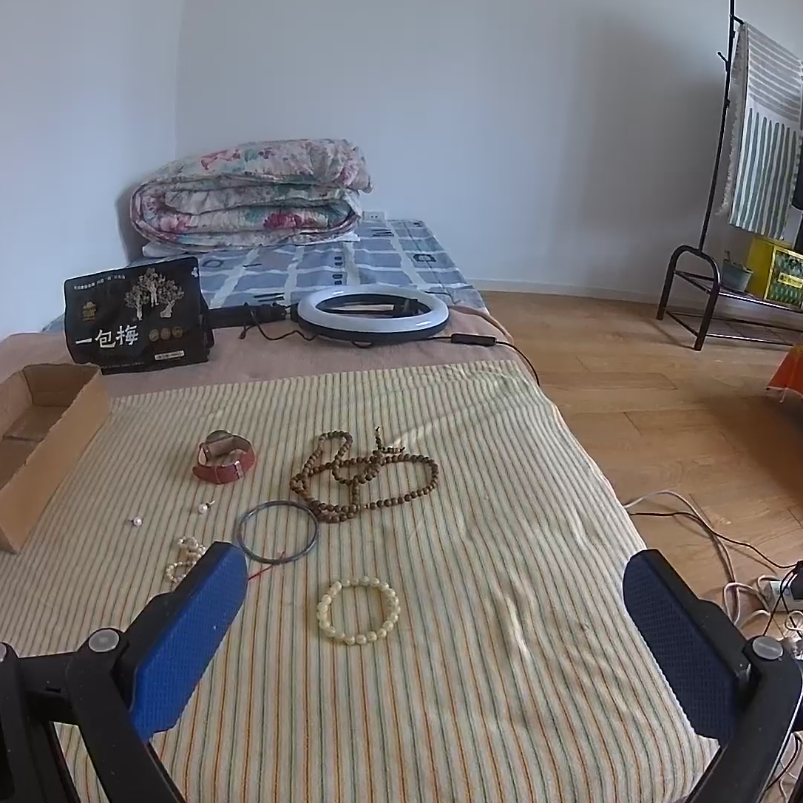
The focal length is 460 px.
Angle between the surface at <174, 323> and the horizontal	69°
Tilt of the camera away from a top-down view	58°
